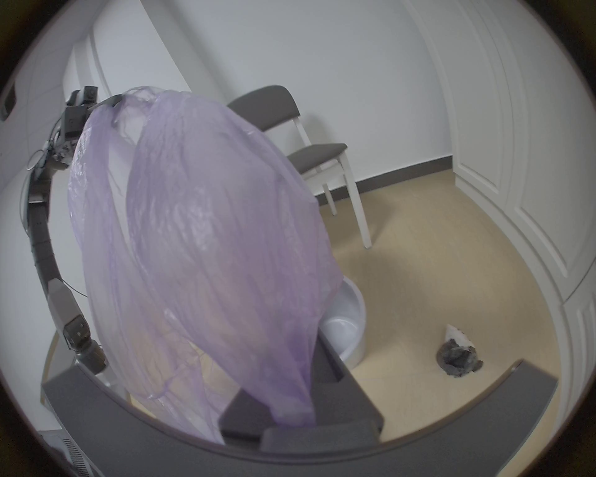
> Please tell me the depth of point x=323, y=150 as seen from the camera. Give it in inches. No need to be exact.
18
> What's the length of the vector from point x=369, y=215 to point x=342, y=146? Give it in inches. No need to be exact.
19
> Compute the depth of point x=355, y=306 in camera coordinates. Give it in inches. No need to be exact.
13
> Point x=331, y=101 — depth? Give it in inches. No need to be exact.
27
> ok so point x=340, y=248 and point x=342, y=146, which one is further away from the camera in this shot
point x=340, y=248
> Which is nearer to us in this shot, point x=437, y=254 or point x=369, y=215?
point x=437, y=254
> Find the real distance, not the image one, between point x=323, y=150 and point x=331, y=101. Give it in inches. No need to be exact.
20
> Give an estimate of the distance between point x=340, y=248 and point x=355, y=306. Give it in inches. No need to be exact.
17
